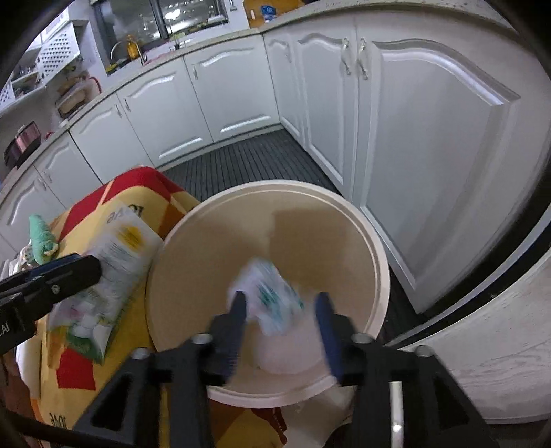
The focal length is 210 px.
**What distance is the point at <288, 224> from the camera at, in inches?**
12.4 inches.

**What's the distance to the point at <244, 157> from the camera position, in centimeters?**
116.6 centimeters.

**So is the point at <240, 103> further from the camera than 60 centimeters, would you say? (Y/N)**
Y.

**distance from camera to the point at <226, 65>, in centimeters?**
87.1 centimeters.

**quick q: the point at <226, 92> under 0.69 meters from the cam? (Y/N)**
N.

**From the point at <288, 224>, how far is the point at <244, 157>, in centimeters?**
99.9 centimeters.

